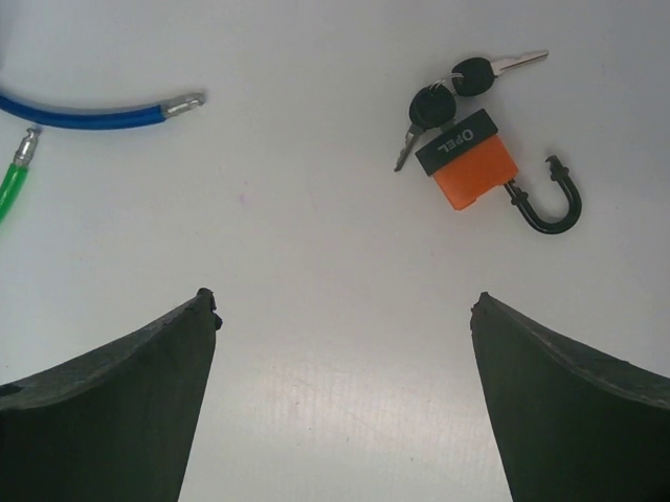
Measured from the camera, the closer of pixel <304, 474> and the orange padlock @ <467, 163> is the orange padlock @ <467, 163>.
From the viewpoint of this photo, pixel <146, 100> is 34.2 centimeters away.
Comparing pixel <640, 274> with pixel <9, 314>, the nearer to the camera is pixel <640, 274>.
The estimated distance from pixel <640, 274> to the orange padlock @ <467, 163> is 11.4 centimeters.
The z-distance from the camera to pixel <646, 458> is 6.1 centimeters.
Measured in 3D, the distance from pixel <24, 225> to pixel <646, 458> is 45.0 centimeters.
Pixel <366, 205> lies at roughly 29.1 centimeters from the camera.
